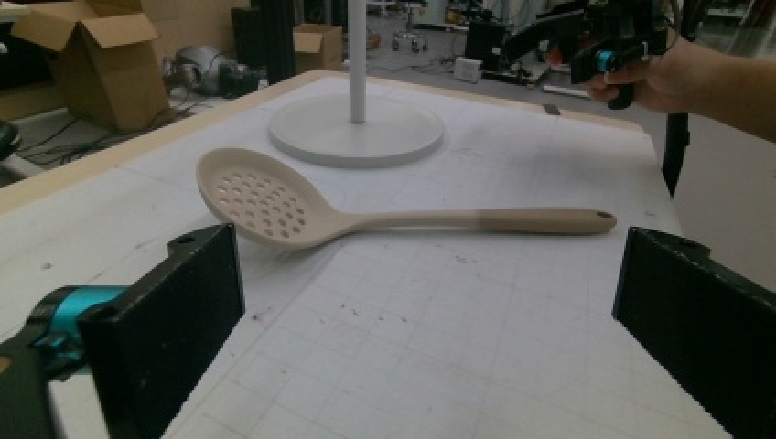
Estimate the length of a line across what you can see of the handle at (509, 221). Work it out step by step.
Real span ≈ 21.5 cm
Edges: (354, 221), (615, 221)
Apparent span = 615 − 354 = 261 px
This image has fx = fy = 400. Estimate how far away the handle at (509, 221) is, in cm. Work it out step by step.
Distance = focal length × real span ÷ apparent span = 400 × 21.5 ÷ 261 = 33.0 cm
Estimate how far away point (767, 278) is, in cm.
133.3
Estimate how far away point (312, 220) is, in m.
0.312
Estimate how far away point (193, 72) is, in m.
2.265
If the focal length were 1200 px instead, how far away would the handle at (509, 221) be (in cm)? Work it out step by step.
Distance = focal length × real span ÷ apparent span = 1200 × 21.5 ÷ 261 = 98.9 cm
